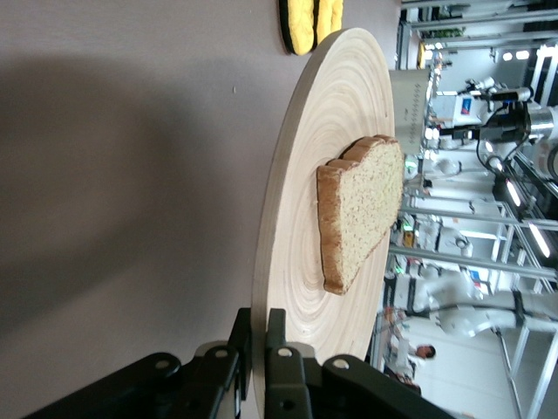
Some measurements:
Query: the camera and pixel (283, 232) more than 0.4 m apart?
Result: no
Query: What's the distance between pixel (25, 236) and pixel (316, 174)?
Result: about 0.169 m
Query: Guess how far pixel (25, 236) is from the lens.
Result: about 0.185 m
